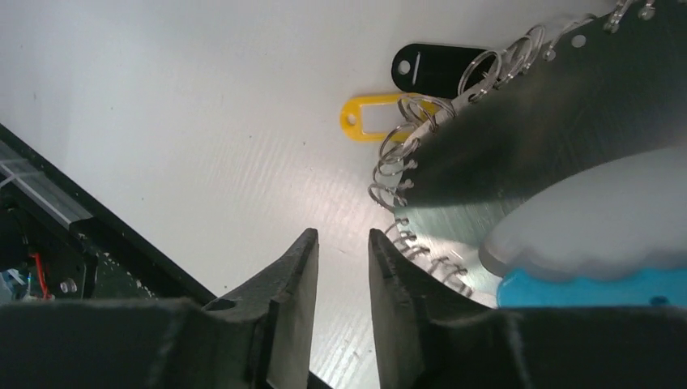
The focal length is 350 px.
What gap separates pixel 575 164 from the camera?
14.0cm

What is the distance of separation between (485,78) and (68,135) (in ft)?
1.065

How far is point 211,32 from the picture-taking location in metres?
0.206

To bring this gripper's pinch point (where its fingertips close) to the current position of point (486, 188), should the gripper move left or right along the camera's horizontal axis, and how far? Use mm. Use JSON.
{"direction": "right", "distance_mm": 64}

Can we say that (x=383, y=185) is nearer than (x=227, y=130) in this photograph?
Yes

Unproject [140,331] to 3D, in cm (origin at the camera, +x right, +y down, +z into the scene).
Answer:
(-1.9, 1.3, 3.2)

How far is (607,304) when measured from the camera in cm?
14.5

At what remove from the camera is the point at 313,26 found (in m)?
0.179

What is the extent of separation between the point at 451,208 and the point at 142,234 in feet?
0.786

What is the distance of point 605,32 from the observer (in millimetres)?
126

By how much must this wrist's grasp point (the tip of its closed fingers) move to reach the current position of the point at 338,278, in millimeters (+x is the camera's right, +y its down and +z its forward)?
(-3, 32, 55)

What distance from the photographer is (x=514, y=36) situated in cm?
14.3

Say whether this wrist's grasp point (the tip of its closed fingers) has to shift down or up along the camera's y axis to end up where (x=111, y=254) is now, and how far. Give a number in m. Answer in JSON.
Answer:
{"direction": "down", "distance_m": 0.033}

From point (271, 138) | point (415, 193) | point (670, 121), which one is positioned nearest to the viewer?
point (670, 121)

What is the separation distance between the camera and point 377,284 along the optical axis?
0.359ft

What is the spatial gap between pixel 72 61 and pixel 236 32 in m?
0.164

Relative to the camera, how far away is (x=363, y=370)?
0.693ft

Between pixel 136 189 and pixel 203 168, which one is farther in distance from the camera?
pixel 136 189

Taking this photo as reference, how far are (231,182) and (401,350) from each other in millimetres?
182

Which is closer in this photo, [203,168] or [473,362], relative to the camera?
[473,362]

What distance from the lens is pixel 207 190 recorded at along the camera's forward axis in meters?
0.234

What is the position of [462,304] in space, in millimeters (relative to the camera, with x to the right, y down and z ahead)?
(26, 24, 77)

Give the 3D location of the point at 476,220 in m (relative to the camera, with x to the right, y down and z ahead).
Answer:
(0.060, 0.012, 0.161)

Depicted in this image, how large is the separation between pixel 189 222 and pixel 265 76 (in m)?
0.120

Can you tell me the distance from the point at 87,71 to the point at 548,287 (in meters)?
0.334

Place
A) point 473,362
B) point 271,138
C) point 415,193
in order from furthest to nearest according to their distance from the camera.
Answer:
point 271,138, point 415,193, point 473,362

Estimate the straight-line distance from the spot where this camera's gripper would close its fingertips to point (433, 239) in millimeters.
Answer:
52
